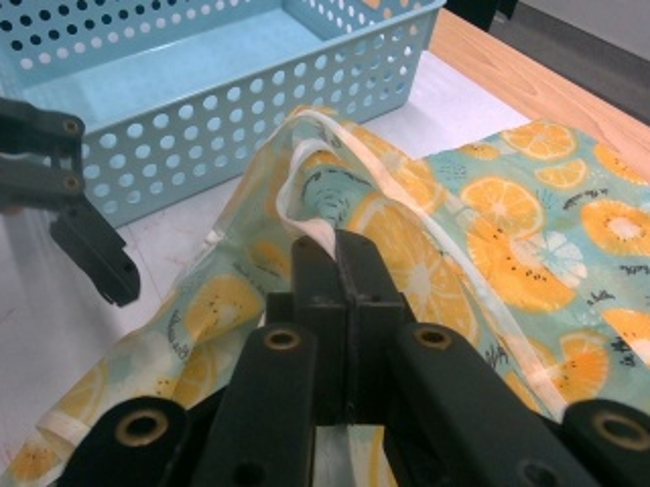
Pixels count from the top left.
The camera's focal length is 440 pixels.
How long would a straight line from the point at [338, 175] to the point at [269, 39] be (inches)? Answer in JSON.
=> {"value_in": 12}
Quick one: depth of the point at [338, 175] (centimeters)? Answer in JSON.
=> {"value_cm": 16}
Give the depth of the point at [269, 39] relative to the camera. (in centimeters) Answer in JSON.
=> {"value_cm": 41}
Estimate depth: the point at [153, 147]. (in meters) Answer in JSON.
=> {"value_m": 0.24}
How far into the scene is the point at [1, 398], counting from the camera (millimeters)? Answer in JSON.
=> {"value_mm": 211}
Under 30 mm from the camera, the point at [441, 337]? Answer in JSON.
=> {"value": false}
